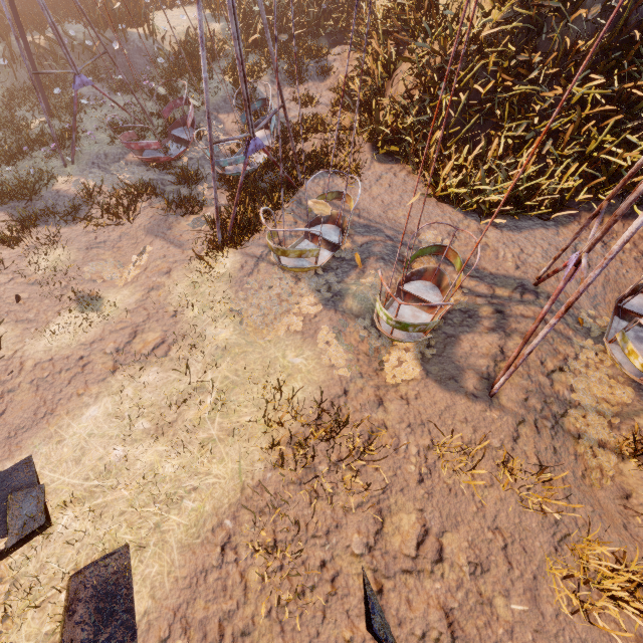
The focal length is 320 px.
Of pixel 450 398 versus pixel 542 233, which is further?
pixel 542 233

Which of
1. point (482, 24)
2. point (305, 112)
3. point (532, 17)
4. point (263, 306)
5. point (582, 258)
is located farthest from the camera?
point (305, 112)

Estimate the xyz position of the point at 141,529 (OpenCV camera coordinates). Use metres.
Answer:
(-2.28, 2.64, 4.07)

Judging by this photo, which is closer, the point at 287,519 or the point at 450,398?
the point at 287,519

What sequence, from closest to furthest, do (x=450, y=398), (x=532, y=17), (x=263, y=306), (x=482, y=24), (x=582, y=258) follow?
(x=582, y=258) → (x=450, y=398) → (x=263, y=306) → (x=532, y=17) → (x=482, y=24)

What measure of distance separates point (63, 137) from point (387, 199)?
32.6ft

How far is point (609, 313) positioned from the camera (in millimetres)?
6801

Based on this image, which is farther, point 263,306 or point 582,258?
point 263,306

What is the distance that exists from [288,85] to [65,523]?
1522cm

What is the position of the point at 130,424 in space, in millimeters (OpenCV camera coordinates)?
(-2865, 1542, 4812)

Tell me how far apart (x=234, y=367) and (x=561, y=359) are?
5.82 metres

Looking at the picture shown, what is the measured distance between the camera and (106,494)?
429cm

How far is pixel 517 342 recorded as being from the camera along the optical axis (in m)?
5.75

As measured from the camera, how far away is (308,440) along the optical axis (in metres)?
4.72

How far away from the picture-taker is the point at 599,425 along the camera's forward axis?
17.4 ft

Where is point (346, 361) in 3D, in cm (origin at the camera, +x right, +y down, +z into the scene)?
(42, 68, 554)

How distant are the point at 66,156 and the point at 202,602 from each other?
37.8ft

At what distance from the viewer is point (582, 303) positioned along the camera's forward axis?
21.9ft

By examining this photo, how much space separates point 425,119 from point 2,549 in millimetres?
11616

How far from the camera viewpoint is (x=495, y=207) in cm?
767

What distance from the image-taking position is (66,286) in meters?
6.65

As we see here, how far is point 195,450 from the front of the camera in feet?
15.2

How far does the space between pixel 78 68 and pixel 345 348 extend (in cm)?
1003
